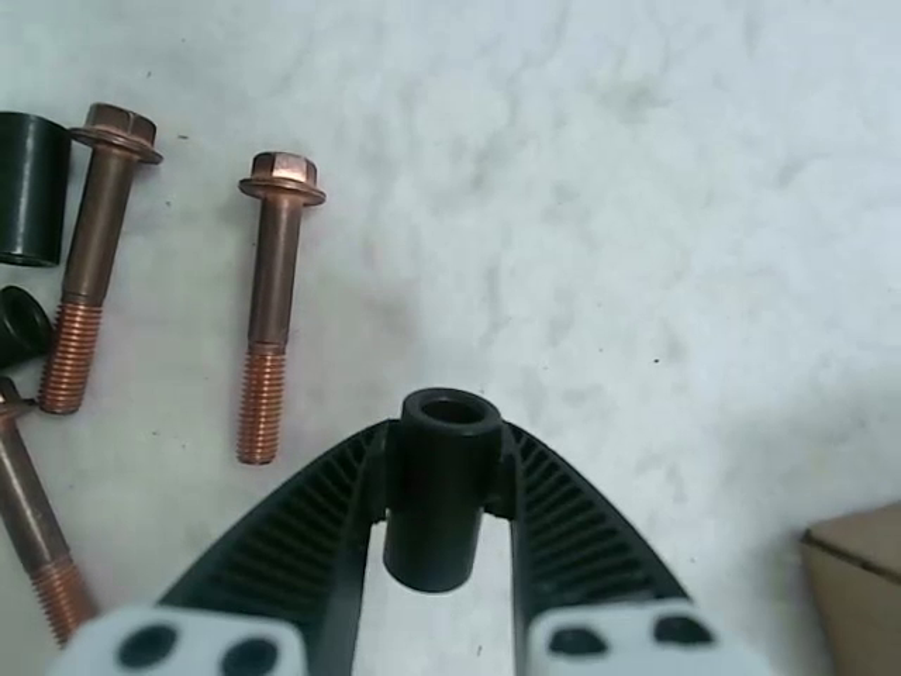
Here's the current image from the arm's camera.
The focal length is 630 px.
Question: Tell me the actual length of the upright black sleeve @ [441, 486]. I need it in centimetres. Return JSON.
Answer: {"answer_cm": 4.0}

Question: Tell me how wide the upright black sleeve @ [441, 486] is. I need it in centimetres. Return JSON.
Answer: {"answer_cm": 2.0}

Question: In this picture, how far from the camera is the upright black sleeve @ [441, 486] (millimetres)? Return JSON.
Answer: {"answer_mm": 117}

